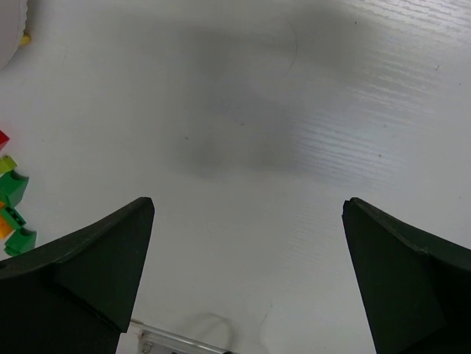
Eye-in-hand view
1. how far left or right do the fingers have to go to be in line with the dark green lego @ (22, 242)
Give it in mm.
My estimate is 206 mm left.
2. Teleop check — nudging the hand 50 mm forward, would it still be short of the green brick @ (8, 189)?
Yes
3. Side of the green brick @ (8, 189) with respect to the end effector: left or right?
Hmm, left.
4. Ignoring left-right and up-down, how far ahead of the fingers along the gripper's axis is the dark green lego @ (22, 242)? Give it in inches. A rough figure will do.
It's 2 in.
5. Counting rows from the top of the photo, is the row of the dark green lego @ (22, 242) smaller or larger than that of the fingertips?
The row number is larger for the dark green lego @ (22, 242).
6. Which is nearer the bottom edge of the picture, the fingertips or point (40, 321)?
Point (40, 321) is nearer the bottom of the picture than the fingertips.
